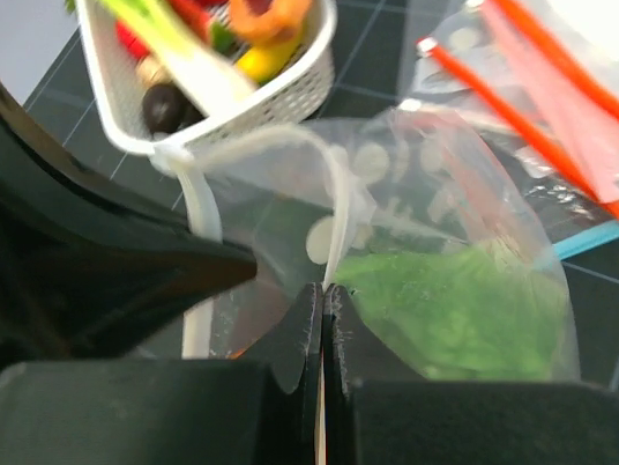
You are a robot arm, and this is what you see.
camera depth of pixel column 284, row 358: 3 inches.
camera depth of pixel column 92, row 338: 6 inches.
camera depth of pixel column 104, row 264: 6 inches.
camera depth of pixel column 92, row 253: 6 inches.
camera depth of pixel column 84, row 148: 22 inches.
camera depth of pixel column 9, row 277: 5 inches.
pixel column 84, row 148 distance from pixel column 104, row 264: 19 inches.
